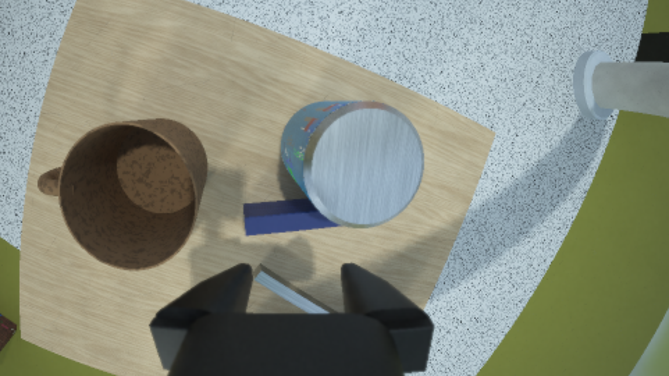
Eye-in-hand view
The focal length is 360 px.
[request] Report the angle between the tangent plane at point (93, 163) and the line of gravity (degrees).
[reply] 1°
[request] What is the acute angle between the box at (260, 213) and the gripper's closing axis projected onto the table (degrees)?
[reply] 1°
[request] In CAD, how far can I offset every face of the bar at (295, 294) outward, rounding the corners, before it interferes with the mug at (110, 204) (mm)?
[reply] 80mm
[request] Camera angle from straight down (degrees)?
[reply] 20°
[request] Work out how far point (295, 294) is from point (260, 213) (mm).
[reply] 89mm
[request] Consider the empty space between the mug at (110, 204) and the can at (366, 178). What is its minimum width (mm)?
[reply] 58mm
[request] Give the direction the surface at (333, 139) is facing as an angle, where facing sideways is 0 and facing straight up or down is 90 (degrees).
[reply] 90°
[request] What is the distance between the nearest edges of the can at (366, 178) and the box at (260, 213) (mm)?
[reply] 7mm
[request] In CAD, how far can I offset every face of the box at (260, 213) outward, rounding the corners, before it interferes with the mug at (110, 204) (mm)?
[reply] 35mm
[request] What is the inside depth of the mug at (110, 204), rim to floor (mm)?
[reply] 101mm
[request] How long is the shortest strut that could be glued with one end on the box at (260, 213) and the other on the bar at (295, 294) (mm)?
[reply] 42mm
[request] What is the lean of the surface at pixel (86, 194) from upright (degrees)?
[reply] 1°
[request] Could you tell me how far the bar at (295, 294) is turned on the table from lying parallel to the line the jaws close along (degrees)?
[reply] 41°
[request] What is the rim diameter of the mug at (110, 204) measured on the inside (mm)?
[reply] 82mm
